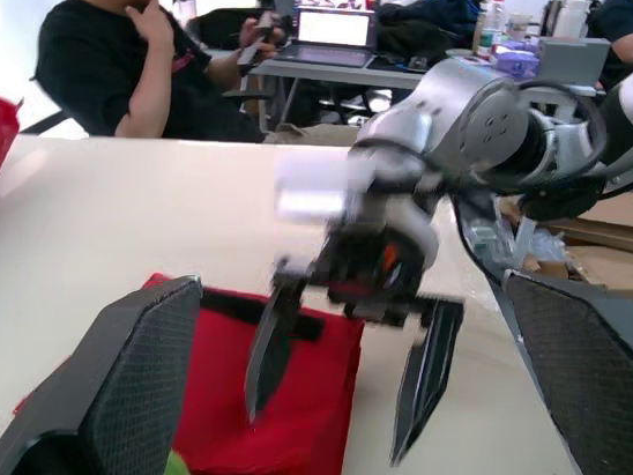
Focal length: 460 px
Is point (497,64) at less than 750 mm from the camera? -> No.
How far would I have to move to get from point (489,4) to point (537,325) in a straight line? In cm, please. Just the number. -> 153.2
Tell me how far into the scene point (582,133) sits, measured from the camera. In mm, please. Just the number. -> 341
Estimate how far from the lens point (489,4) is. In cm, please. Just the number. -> 136.0
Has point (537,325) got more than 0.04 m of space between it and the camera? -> Yes.
